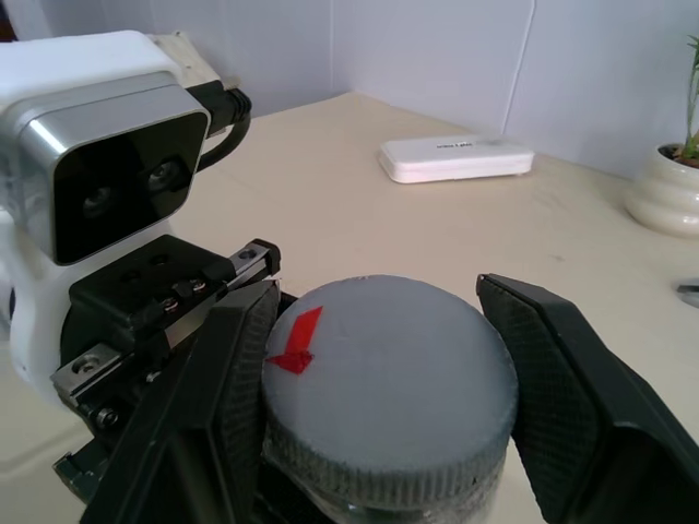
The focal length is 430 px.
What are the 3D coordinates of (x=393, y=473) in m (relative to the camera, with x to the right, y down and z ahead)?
(0.008, 0.033, 0.066)

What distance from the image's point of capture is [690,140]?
0.51 meters

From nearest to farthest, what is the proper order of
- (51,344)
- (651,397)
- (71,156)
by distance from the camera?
(651,397) < (71,156) < (51,344)

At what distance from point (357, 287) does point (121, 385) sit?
0.07m

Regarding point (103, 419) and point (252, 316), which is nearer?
point (252, 316)

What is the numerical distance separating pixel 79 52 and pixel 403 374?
0.10 meters

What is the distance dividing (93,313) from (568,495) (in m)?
0.12

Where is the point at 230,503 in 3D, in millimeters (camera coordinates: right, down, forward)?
(-17, 36, 63)

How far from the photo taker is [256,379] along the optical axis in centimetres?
7.7

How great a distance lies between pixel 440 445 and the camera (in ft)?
0.23

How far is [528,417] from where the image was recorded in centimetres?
7.6

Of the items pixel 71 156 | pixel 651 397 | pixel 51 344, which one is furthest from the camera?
pixel 51 344

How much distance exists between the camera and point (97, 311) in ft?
0.39

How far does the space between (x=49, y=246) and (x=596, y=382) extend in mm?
114

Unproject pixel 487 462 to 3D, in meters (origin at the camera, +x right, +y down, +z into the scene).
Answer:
(0.024, 0.033, 0.070)

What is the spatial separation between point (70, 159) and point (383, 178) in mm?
537

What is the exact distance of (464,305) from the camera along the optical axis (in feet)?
0.31

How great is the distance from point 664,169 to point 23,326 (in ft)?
1.91

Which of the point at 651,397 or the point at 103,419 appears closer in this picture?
the point at 651,397

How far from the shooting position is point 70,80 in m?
0.09

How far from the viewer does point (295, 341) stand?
86 millimetres

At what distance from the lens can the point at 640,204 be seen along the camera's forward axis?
1.652 feet
